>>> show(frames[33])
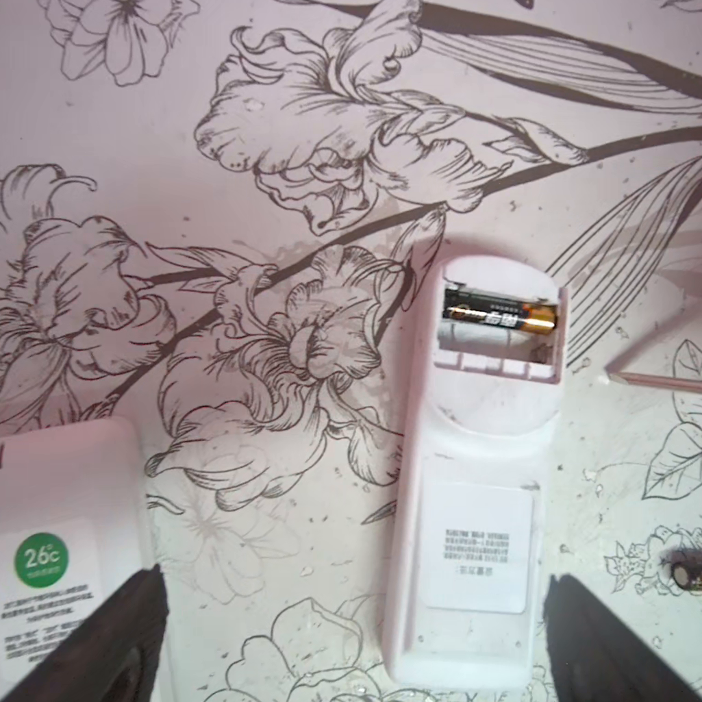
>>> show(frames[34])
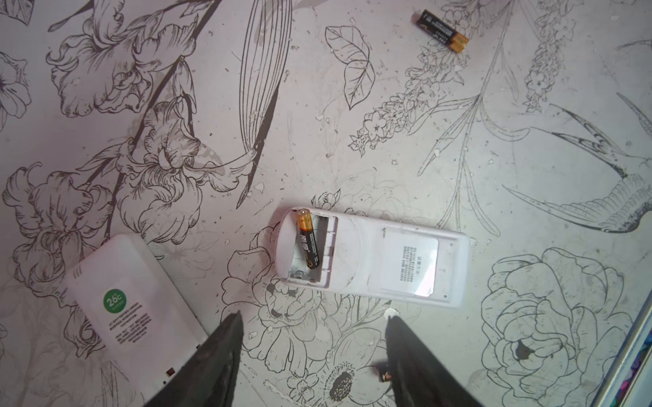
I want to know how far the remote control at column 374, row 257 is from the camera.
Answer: about 17.2 cm
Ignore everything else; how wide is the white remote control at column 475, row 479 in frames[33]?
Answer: about 5.5 cm
